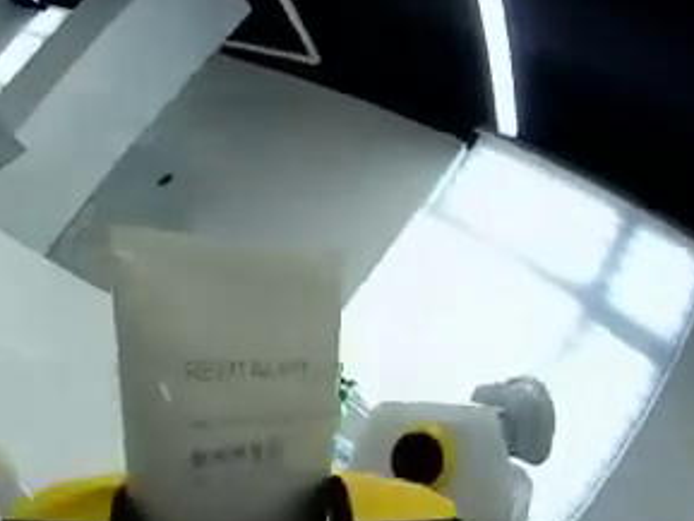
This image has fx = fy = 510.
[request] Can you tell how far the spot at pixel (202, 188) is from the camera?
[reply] Maybe 137.5in.
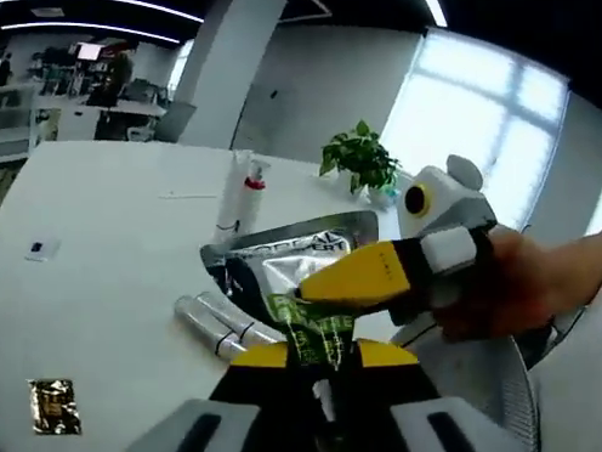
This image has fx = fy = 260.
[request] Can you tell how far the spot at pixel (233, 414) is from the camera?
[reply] Maybe 2.1in.
